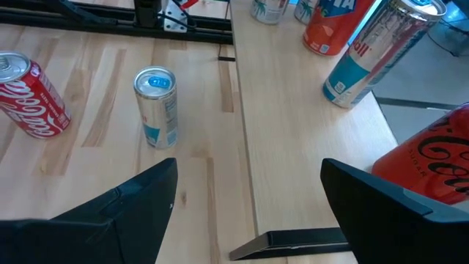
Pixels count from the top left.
Suppose the slim can at [155, 79] is rotated so it points at the red cola can at [426, 165]. Does it then point right or left in the camera's view? Answer: right
With x increasing rightward in the image, would sorting the list [the slim can at [155, 79], the red cola can at [426, 165]] by ascending x leave it unchanged? Answer: yes
Suppose a depth-based mist overlay is applied to the picture. Which of the slim can at [155, 79] or the red cola can at [426, 165] would be hidden more by the mist? Answer: the slim can
If a torch held at the camera lights two identical objects, which ends up lit more strongly, the red cola can at [426, 165] or the slim can at [155, 79]? Answer: the red cola can
